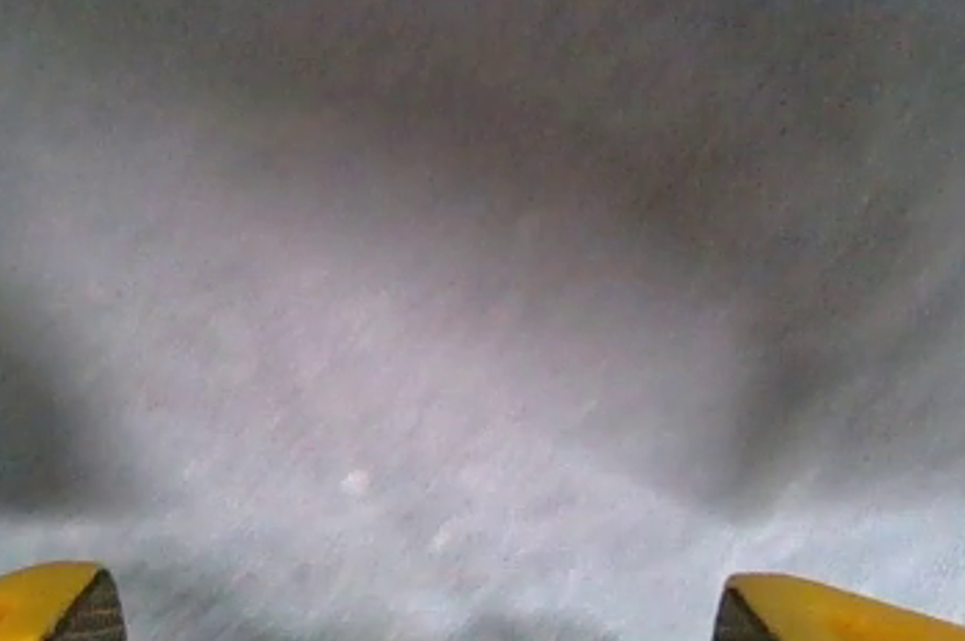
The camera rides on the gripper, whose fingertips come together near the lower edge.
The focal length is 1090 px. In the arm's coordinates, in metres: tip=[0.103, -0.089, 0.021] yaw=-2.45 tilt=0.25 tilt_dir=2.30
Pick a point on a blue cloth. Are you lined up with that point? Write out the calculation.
Blue cloth: at (427, 106)
Where the gripper would land: (415, 502)
Offset right in the image ≈ 0.000 m
Offset up in the image ≈ 0.045 m
Image right, in the arm's axes = (cos(yaw), sin(yaw)) = (cos(-2.45), sin(-2.45)) = (-0.770, -0.638)
Image up, in the arm's axes = (-sin(yaw), cos(yaw)) = (0.638, -0.770)
Move = offset right * image right + offset up * image up = 0.000 * (-0.770, -0.638) + 0.045 * (0.638, -0.770) = (0.029, -0.035) m
Target = tip + move = (0.103, -0.089) + (0.029, -0.035) = (0.132, -0.124) m
Length of the move = sqrt(0.029^2 + (-0.035)^2) = 0.045 m
Lined up (within 0.02 m)? 0.045 >= 0.02, so no
